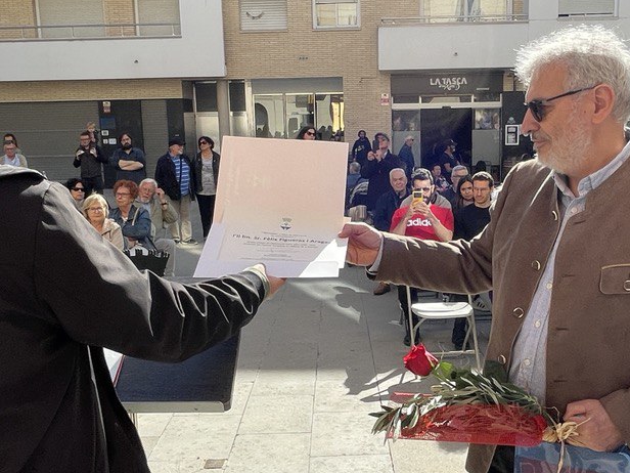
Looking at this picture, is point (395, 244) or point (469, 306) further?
point (469, 306)

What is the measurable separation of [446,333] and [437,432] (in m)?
5.65

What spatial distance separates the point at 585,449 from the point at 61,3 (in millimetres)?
22687

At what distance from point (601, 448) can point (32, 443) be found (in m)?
1.47

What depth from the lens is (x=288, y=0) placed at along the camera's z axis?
2132 cm

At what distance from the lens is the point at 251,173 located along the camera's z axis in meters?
2.18

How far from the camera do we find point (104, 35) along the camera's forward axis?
21904mm

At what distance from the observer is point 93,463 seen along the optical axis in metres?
1.62

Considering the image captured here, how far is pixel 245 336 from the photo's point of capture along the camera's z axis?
750cm

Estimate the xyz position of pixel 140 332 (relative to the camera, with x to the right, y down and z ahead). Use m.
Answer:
(-0.36, 0.20, 1.52)

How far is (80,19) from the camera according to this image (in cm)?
2190

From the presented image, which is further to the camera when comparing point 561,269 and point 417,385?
point 417,385

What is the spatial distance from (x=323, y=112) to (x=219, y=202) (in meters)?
20.0

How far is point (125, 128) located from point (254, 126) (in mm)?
3874

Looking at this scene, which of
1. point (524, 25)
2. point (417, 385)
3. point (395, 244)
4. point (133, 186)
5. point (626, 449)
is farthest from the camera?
point (524, 25)

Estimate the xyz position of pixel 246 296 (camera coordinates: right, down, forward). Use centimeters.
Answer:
(-17, 15, 186)

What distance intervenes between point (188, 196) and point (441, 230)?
8.29m

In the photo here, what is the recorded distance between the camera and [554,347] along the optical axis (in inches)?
82.4

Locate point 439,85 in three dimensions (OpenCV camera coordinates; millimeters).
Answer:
(3686, -4439, 21049)

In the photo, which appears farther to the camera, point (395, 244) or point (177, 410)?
point (395, 244)

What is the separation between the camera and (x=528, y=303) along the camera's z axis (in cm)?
221

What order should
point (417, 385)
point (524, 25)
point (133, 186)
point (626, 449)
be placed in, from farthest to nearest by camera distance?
1. point (524, 25)
2. point (133, 186)
3. point (417, 385)
4. point (626, 449)

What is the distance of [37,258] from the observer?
139 cm
